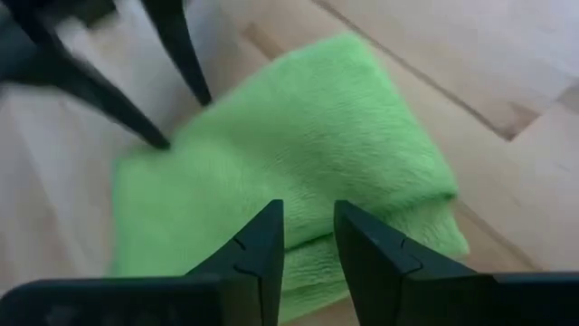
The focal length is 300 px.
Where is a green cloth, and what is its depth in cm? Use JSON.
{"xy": [310, 139], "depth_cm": 13.3}
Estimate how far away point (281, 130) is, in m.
0.139
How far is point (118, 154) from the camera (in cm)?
20.3
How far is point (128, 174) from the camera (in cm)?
17.7
